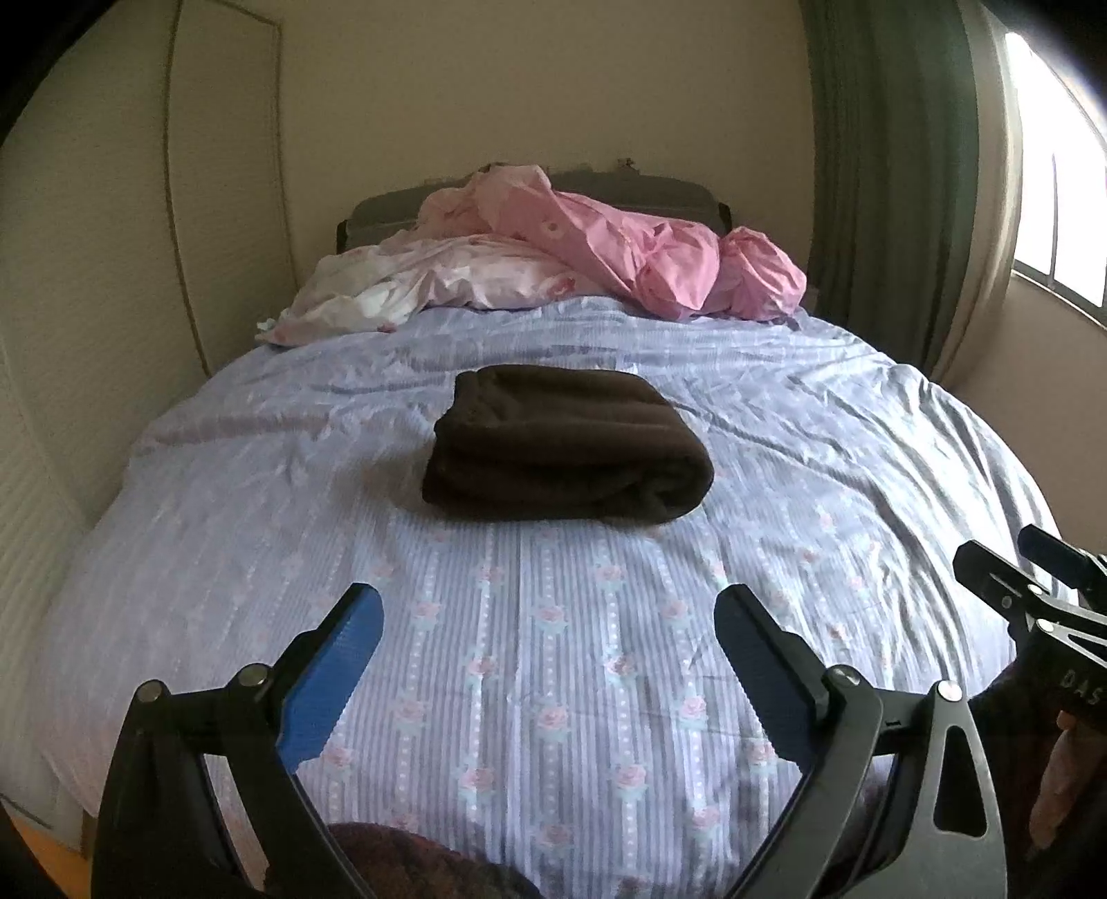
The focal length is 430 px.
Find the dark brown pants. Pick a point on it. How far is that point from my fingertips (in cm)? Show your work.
Where the fingertips would meet: at (547, 580), depth ~ 13.1 cm
Dark brown pants: at (564, 447), depth ~ 36.4 cm
Forward = object depth - fingertip depth = 36.4 - 13.1 = 23.3 cm
Right of the fingertips ~ 1.4 cm
Down from the fingertips ~ -5.4 cm
Distance = sqrt(forward**2 + right**2 + down**2) = sqrt(23.3**2 + 1.4**2 + (-5.4)**2) = 24.0 cm
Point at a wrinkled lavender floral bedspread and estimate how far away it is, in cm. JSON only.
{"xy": [589, 692], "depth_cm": 27.7}
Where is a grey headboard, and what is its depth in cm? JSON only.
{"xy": [630, 184], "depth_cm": 170.4}
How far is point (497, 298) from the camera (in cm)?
86.8
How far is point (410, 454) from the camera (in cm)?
49.8
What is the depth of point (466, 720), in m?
0.26
